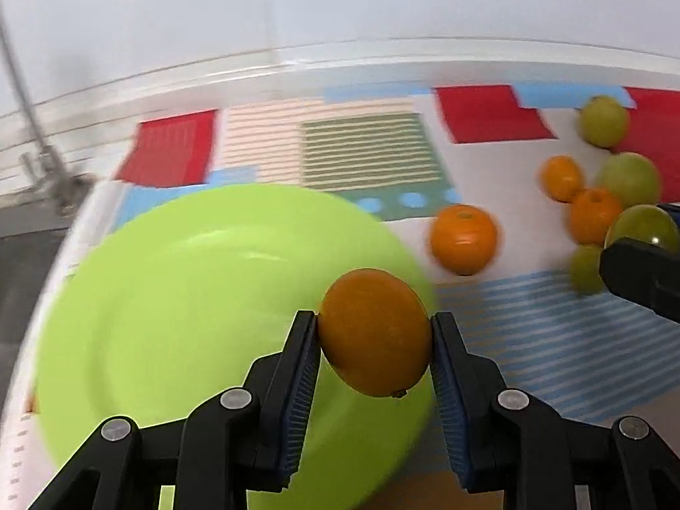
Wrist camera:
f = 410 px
**How wide must the gripper open to fit around the orange near x=377, y=331?**
That'd be about 3.2 centimeters.

**When you look at this picture and think about how far things are from the camera, which would you say is nearer, the green plate near x=179, y=333 or the orange near x=377, y=331?**
The orange is nearer.

